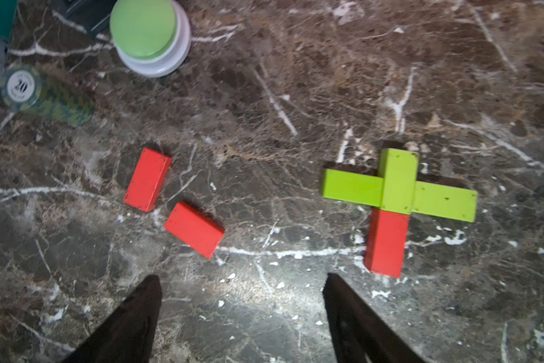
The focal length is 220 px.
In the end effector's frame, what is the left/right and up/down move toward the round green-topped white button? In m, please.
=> Left 0.101m, up 0.107m
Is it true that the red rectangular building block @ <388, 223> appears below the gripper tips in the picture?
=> No
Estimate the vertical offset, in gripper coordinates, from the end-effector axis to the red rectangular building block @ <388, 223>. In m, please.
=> Down 0.065m
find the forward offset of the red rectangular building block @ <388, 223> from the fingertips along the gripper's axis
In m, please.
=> 0.110m
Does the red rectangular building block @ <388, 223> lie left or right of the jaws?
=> Right
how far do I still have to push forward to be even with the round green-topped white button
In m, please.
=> 0.202m
